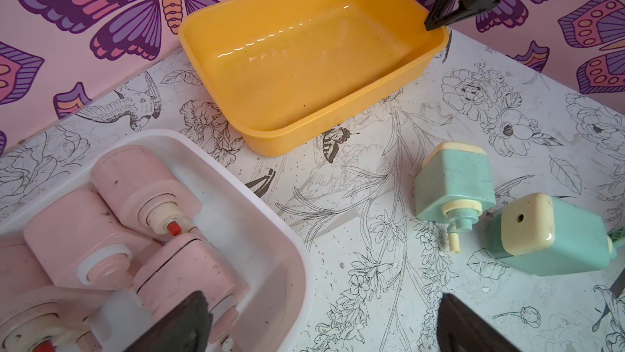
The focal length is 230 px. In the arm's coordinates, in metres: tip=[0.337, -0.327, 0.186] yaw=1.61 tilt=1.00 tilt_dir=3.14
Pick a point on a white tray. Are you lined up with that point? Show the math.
White tray: at (238, 221)
Spot straight below the gripper: (314, 313)
Gap right in the picture ≈ -0.091 m
Gap up in the picture ≈ 0.089 m
Picture right, in the arm's axes = (cos(yaw), sin(yaw)) = (cos(1.61), sin(1.61)) = (-0.039, 0.999)
Picture up, in the arm's axes = (-sin(yaw), cos(yaw)) = (-0.999, -0.039)
Move = gap right × picture right + gap up × picture up = -0.091 × (-0.039, 0.999) + 0.089 × (-0.999, -0.039) = (-0.085, -0.094) m
New position = tip + move = (0.337, -0.327) + (-0.085, -0.094) = (0.252, -0.421) m
Distance to move = √((-0.085)² + (-0.094)²) = 0.127 m
Lined up (within 0.02 m)? 0.127 ≥ 0.02, so no
